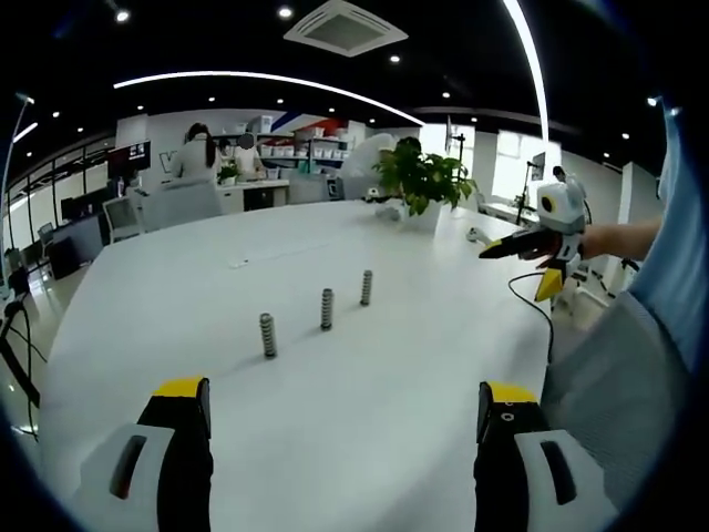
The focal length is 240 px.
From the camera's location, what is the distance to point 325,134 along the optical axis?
5735 mm

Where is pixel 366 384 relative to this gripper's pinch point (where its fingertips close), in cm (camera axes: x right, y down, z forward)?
(1.5, 5.8, 11.6)

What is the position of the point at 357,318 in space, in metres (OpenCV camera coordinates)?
(0.012, 0.064, 0.339)

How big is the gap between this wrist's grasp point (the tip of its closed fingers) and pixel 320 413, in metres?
0.111

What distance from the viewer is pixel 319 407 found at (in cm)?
20.0

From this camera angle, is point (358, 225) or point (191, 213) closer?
point (358, 225)

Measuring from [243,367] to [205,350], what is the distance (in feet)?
0.207

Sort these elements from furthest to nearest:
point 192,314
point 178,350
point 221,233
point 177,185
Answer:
1. point 177,185
2. point 221,233
3. point 192,314
4. point 178,350

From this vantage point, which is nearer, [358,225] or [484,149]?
[358,225]

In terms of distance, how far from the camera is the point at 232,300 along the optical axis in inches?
13.88

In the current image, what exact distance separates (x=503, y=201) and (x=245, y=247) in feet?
17.748

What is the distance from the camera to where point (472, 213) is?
1.618 metres

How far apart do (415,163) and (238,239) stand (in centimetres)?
64.1

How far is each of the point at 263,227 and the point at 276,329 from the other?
563 millimetres

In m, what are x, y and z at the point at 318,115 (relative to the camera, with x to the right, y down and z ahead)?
(-0.852, -4.452, 5.389)

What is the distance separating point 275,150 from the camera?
481.9 centimetres

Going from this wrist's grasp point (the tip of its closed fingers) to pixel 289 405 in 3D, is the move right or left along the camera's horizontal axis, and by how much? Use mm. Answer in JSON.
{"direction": "left", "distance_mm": 62}

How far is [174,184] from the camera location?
93.5 centimetres

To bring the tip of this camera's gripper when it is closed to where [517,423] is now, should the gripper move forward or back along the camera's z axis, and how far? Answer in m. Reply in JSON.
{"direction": "back", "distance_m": 0.058}

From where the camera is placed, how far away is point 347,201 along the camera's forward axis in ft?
4.801

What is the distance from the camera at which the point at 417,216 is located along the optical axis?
833 millimetres

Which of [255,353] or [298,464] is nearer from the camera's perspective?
[298,464]

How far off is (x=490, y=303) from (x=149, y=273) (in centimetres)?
75.7

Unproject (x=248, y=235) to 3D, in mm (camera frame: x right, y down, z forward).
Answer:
(-319, -126, 687)

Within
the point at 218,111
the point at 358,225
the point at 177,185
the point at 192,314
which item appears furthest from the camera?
the point at 218,111

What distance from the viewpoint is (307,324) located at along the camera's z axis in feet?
1.047

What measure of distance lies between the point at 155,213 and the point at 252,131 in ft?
17.235
